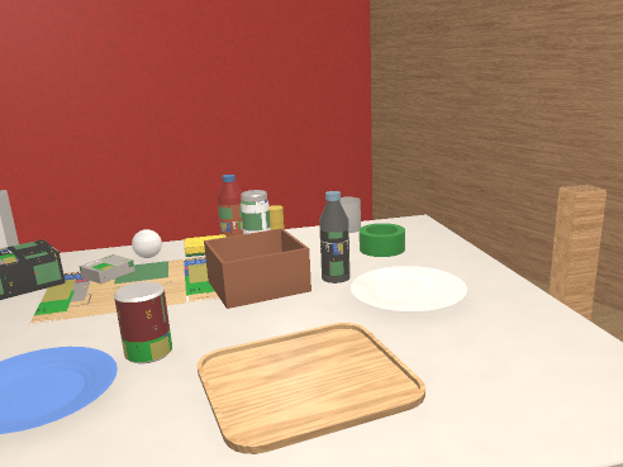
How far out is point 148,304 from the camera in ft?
2.84

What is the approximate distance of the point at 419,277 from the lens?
1.15 metres

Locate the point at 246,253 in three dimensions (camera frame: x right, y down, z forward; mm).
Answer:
(-137, 43, 1214)

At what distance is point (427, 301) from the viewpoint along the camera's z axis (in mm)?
1047

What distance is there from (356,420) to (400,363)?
0.480 feet

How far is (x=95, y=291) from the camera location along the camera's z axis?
118.0 cm

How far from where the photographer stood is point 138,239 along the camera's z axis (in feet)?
4.36

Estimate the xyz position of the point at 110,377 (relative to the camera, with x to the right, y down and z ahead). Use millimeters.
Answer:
(-286, 206, 826)

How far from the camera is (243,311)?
105.4 cm

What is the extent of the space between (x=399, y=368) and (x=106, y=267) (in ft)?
2.30

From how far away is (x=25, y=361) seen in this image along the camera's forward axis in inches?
35.11

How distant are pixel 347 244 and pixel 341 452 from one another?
1.769 ft

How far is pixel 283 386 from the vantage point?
80.4cm

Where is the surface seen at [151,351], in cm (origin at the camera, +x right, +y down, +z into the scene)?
(-24.5, 18.1, 88.5)

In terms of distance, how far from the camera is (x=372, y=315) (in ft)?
3.32
